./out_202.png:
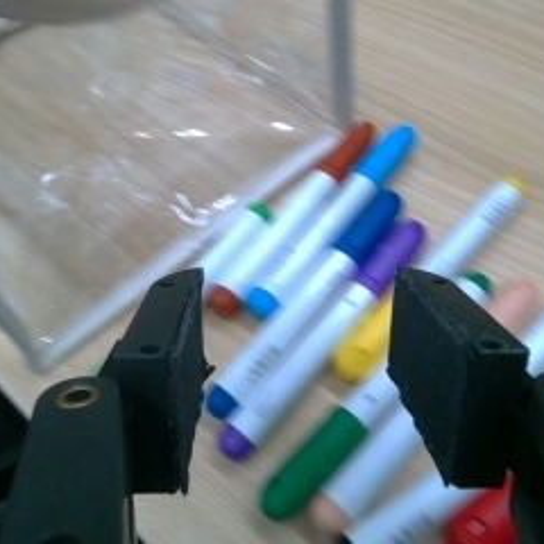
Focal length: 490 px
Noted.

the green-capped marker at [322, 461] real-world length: 47 millimeters
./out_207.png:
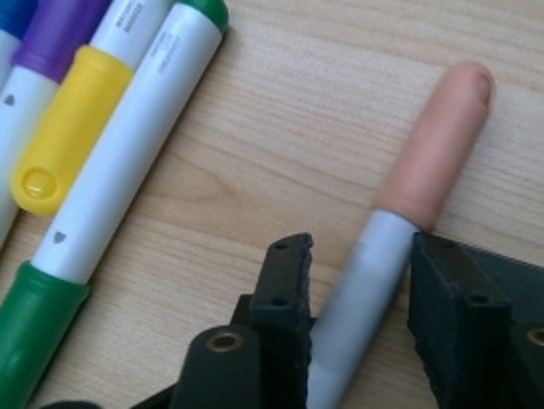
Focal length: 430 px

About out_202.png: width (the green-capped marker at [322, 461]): 14 millimeters
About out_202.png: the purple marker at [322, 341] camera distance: 203 millimeters
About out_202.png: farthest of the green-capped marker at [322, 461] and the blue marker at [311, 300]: the blue marker
